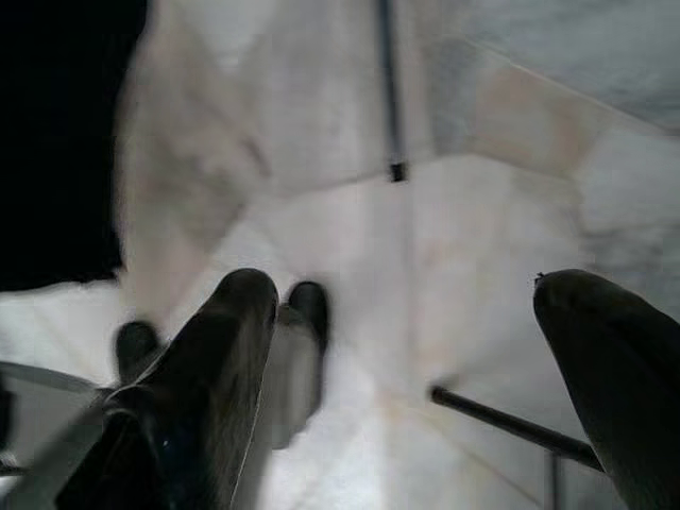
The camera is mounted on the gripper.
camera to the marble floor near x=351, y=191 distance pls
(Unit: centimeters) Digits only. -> 63.6
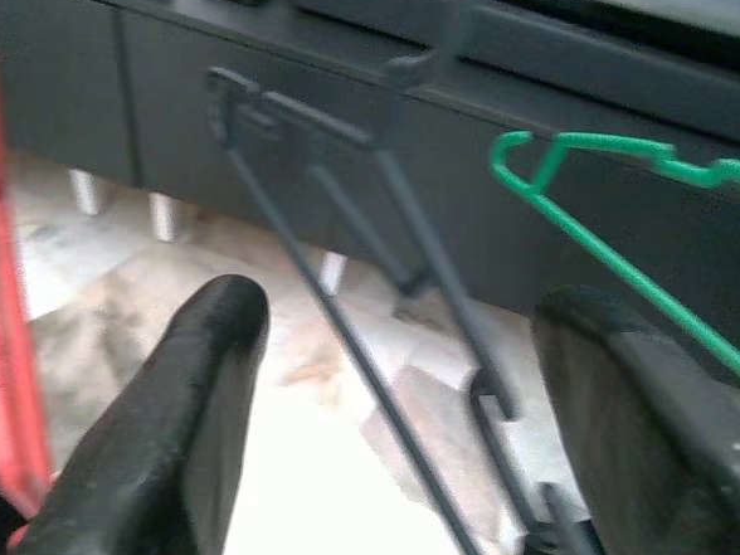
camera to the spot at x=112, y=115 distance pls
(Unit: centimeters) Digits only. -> 86.0
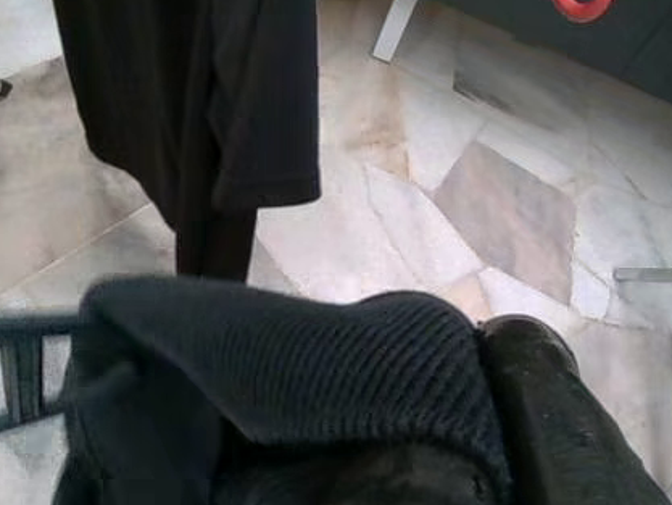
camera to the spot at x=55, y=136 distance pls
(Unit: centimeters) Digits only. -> 99.7
